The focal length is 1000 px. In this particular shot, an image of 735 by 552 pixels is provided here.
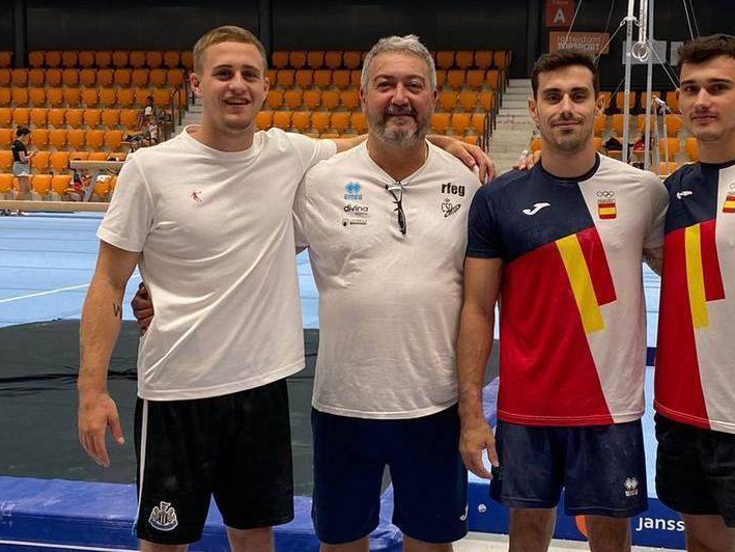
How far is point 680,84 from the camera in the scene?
8.20 ft

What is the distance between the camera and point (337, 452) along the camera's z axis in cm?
264

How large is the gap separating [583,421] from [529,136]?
17737 millimetres

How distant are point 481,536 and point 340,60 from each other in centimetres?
1994

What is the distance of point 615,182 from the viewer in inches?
98.8

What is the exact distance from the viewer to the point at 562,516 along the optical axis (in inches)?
139

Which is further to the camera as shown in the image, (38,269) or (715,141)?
(38,269)

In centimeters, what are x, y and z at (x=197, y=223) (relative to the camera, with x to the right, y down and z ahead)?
(-43, -13, 261)

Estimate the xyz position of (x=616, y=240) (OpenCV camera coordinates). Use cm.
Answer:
(63, -9, 247)

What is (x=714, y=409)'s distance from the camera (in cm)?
238

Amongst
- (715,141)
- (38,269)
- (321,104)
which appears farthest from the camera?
(321,104)

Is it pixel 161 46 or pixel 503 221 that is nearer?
pixel 503 221

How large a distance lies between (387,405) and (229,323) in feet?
1.50

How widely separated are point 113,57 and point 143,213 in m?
23.2

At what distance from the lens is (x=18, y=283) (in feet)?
32.1

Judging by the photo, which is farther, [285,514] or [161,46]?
[161,46]

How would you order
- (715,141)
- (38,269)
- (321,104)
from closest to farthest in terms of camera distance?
(715,141)
(38,269)
(321,104)

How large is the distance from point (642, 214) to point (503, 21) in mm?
20494

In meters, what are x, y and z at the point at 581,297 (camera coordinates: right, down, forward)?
(0.53, 0.05, 2.47)

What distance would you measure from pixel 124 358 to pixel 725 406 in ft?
14.3

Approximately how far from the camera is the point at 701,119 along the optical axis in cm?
239

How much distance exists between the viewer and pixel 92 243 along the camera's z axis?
45.8 ft

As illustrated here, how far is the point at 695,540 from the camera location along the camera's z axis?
8.28 ft
